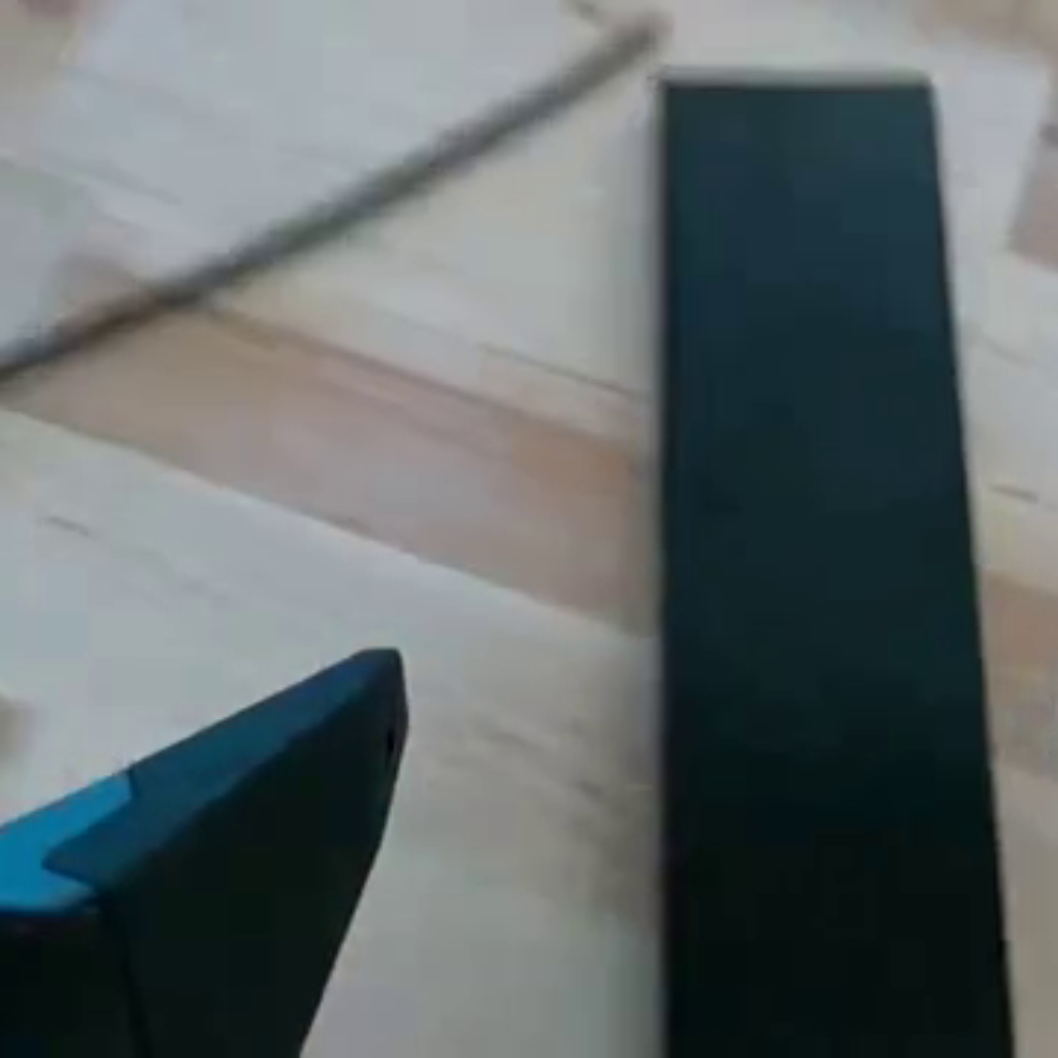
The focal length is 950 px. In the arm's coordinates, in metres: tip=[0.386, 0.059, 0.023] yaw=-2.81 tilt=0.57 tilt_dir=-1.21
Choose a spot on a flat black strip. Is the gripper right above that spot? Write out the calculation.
Flat black strip: at (830, 559)
Where the gripper would land: (728, 704)
Error right in the picture ≈ 0.016 m
Error up in the picture ≈ 0.022 m
Picture right, in the arm's axes = (cos(yaw), sin(yaw)) = (cos(-2.81), sin(-2.81)) = (-0.946, -0.326)
Picture up, in the arm's axes = (-sin(yaw), cos(yaw)) = (0.326, -0.946)
Move = error right × picture right + error up × picture up = 0.016 × (-0.946, -0.326) + 0.022 × (0.326, -0.946) = (-0.008, -0.026) m
Goal = tip + move = (0.386, 0.059) + (-0.008, -0.026) = (0.378, 0.033) m
Distance to move = √((-0.008)² + (-0.026)²) = 0.027 m
Lined up (within 0.02 m)? 0.027 ≥ 0.02, so no
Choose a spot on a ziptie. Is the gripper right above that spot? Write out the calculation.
Ziptie: at (192, 280)
Where the gripper would land: (728, 704)
Error right in the picture ≈ -0.092 m
Error up in the picture ≈ 0.071 m
Picture right, in the arm's axes = (cos(yaw), sin(yaw)) = (cos(-2.81), sin(-2.81)) = (-0.946, -0.326)
Picture up, in the arm's axes = (-sin(yaw), cos(yaw)) = (0.326, -0.946)
Move = error right × picture right + error up × picture up = -0.092 × (-0.946, -0.326) + 0.071 × (0.326, -0.946) = (0.110, -0.037) m
Goal = tip + move = (0.386, 0.059) + (0.110, -0.037) = (0.496, 0.022) m
Distance to move = √(0.110² + (-0.037)²) = 0.116 m
Lined up (within 0.02 m)? 0.116 ≥ 0.02, so no
